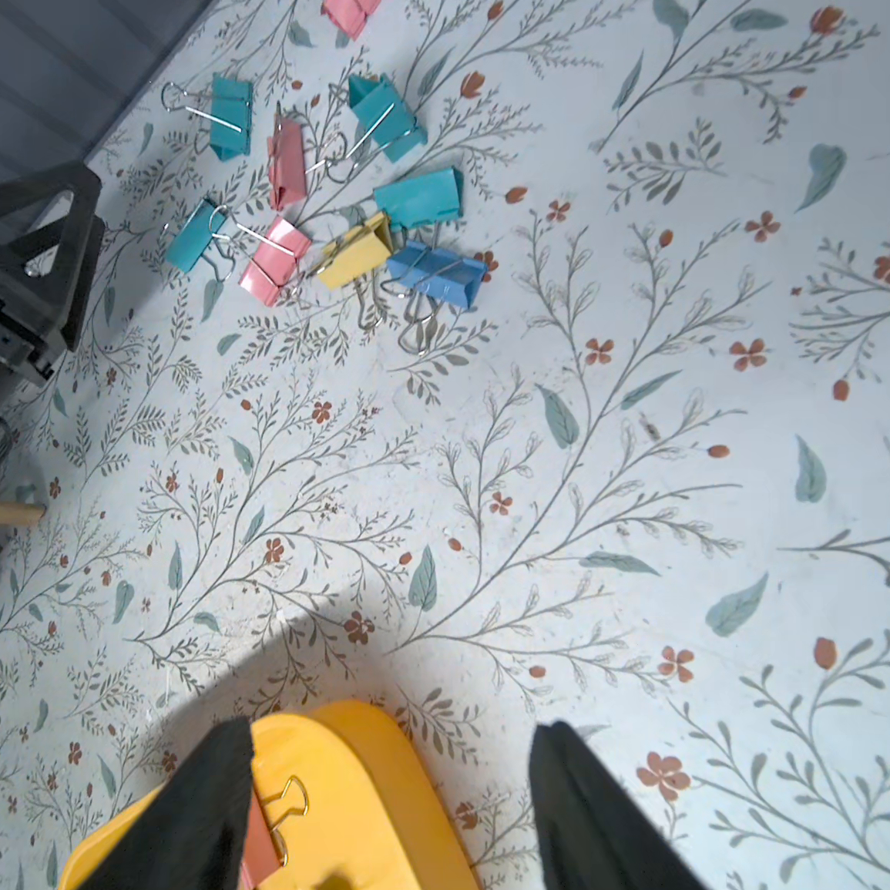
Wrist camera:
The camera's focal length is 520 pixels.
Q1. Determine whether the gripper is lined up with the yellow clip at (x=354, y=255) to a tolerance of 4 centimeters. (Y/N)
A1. N

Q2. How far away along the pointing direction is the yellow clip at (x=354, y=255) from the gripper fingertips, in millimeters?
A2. 264 millimeters

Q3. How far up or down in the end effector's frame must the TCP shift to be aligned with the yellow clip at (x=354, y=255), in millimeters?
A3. 48 millimeters up

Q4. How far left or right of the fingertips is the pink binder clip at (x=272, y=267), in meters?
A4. 0.09 meters to the left

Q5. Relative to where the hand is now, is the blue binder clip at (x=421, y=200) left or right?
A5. right

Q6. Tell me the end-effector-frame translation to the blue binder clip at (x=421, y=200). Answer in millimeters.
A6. 12 millimeters to the right / 75 millimeters up / 270 millimeters forward

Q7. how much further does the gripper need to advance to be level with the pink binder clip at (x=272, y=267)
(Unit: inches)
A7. 12 inches

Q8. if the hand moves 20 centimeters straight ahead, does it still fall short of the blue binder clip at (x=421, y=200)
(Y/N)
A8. Y

